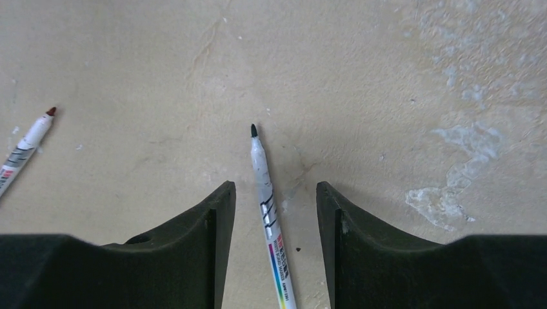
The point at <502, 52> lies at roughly 12.4 centimeters from the camera.
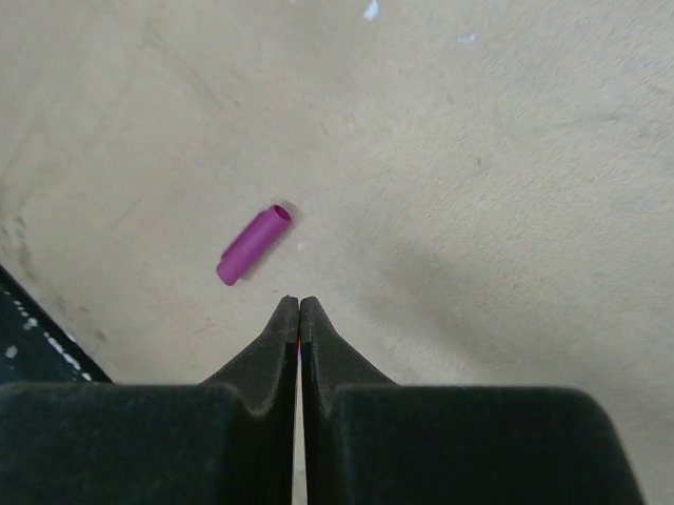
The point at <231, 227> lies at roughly 20.7 centimeters from the camera.
